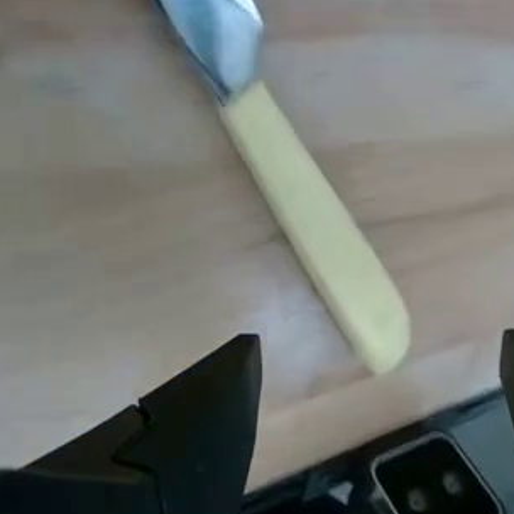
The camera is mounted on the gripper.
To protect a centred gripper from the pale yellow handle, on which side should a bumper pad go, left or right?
right
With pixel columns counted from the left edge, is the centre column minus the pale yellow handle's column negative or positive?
negative
